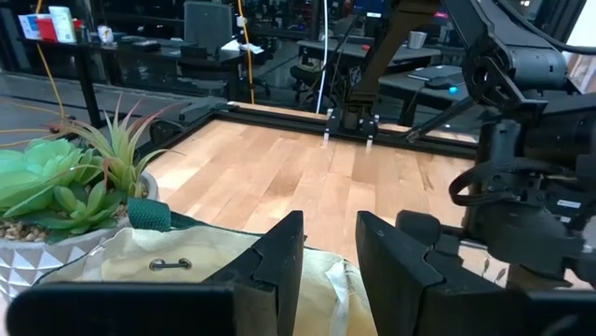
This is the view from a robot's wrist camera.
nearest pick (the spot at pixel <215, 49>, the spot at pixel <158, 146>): The spot at pixel <158, 146>
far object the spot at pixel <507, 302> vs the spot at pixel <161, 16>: The spot at pixel <161, 16>
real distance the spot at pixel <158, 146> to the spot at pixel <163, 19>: 3.37 metres
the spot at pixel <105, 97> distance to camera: 3.21 metres
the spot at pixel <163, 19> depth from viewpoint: 3.32 metres
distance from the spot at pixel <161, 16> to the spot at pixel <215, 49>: 1.67 metres
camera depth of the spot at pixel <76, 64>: 2.39 metres
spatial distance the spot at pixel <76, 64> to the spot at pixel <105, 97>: 0.87 metres
